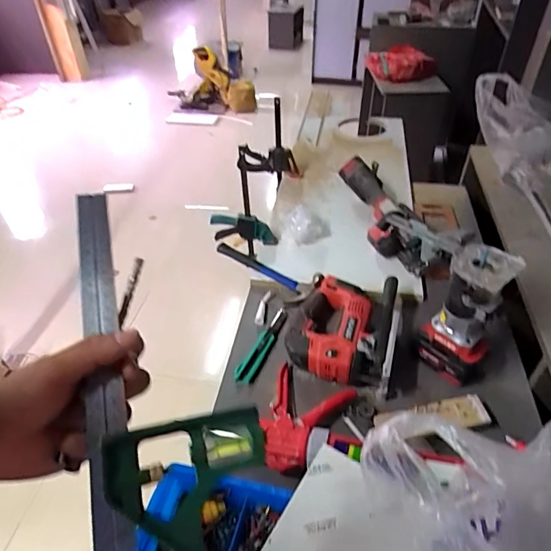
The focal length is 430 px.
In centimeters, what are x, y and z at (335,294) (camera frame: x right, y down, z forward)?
(12.5, 4.0, 89.6)

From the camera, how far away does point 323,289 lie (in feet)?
2.982

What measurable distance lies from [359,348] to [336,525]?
0.318m

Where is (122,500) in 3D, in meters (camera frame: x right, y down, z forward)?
(-0.093, 0.137, 0.261)

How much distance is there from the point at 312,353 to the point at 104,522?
55.3 centimetres

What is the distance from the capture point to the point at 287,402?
2.585 ft

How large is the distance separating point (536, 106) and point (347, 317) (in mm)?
903

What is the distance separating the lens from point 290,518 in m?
0.536

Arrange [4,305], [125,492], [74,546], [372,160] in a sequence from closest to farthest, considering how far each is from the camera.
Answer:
[125,492] < [74,546] < [372,160] < [4,305]

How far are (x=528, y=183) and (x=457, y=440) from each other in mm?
886

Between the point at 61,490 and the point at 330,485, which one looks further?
the point at 61,490

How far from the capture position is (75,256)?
2458 millimetres

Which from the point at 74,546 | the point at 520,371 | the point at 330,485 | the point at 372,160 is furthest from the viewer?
the point at 372,160

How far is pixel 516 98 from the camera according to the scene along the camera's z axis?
1.203 meters

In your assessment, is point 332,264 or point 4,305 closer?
point 332,264

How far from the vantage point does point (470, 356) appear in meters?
0.743

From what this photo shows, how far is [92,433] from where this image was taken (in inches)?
10.72

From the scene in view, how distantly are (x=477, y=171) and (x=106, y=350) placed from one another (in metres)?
1.254

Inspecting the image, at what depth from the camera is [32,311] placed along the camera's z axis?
7.338 ft

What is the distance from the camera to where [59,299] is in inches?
90.11

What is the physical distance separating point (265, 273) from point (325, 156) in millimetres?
553

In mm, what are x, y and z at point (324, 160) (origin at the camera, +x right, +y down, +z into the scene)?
(153, -360, 1346)

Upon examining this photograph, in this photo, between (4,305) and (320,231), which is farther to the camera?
(4,305)
